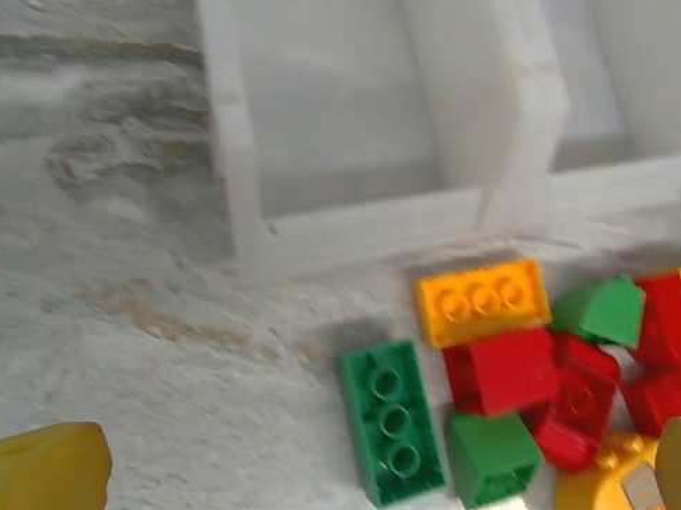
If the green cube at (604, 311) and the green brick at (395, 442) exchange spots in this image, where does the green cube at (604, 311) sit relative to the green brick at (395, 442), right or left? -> left
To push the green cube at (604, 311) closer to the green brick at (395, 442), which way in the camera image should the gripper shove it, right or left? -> left
